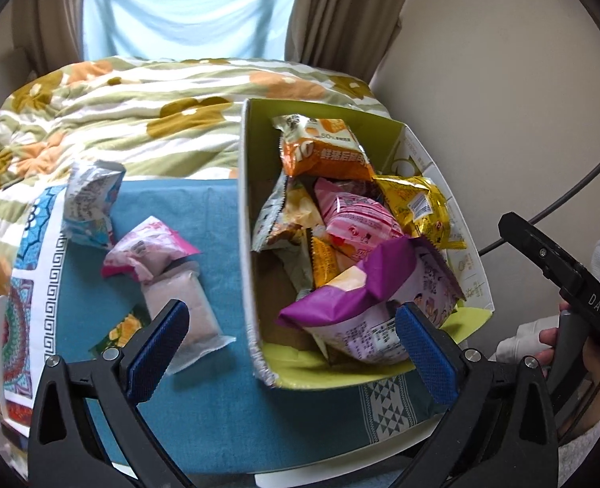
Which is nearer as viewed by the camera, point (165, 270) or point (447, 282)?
point (447, 282)

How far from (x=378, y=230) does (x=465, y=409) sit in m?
0.187

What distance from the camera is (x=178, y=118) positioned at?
604mm

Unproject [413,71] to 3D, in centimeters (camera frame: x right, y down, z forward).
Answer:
(53.1, -78.2, 83.7)

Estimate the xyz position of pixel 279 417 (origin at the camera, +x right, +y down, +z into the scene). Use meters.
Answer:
(-0.020, 0.188, 0.217)

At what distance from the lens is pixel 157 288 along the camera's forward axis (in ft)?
0.740

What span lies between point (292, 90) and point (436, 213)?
0.782 metres

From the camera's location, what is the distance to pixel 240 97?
707mm

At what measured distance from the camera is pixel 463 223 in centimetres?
24.5

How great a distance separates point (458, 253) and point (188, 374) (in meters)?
0.333

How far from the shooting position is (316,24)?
32.86 inches

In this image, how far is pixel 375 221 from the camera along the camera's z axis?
21.8cm

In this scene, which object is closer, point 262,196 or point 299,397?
point 299,397

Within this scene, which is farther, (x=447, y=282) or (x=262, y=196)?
(x=262, y=196)

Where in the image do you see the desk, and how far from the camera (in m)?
(214, 407), 0.207 m

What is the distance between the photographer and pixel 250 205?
1.046 feet

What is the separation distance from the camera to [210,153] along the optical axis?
56.4cm

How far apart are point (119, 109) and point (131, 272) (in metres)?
0.734
